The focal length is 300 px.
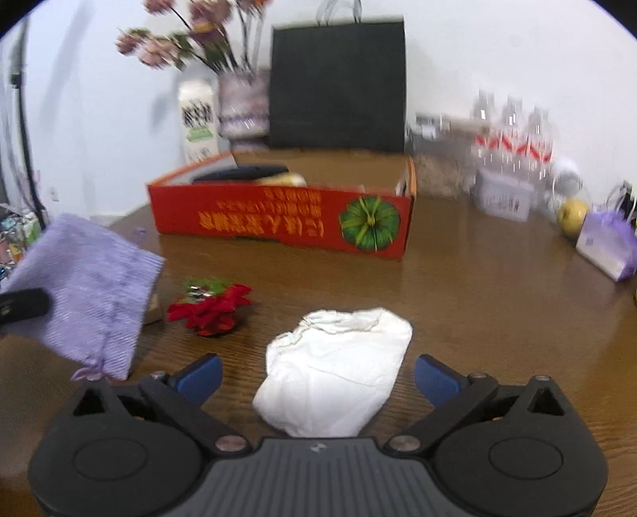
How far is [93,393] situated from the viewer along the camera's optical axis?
0.065 m

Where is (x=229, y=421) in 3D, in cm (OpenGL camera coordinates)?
(-5.2, -7.7, -15.1)

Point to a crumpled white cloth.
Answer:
[339, 382]

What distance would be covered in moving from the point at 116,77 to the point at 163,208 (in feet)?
2.613

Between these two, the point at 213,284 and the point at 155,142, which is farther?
the point at 155,142

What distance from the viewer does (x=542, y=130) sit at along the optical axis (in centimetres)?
40.0

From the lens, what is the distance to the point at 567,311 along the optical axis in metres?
0.224

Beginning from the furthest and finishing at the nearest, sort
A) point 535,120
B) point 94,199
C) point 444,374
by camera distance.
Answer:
point 94,199
point 535,120
point 444,374

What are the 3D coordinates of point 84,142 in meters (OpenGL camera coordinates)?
(-0.927, 0.572, -0.783)

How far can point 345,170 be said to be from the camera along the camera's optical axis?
1.549 feet

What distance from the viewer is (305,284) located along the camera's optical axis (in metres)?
0.264

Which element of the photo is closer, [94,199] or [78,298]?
[78,298]

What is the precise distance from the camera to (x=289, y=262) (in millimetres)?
296

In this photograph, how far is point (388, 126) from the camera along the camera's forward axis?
0.439 m

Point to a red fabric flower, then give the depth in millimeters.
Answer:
(209,308), 185 millimeters

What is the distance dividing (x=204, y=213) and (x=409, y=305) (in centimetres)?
25.1

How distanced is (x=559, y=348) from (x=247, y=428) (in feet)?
0.813

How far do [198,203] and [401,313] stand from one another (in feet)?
0.842

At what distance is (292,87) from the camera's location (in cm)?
45.6
